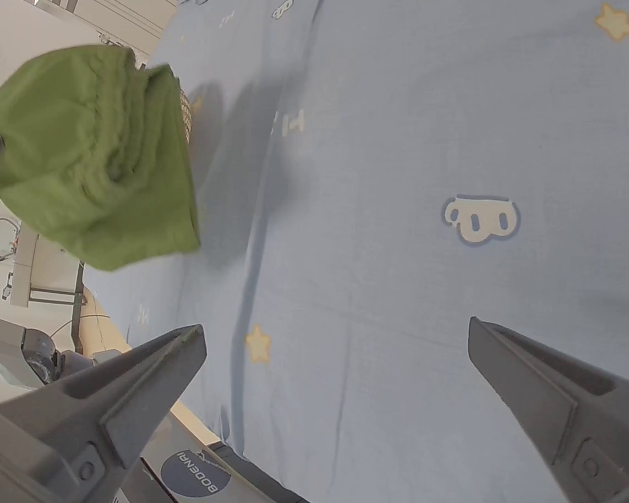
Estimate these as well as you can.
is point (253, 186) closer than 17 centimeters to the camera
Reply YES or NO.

NO

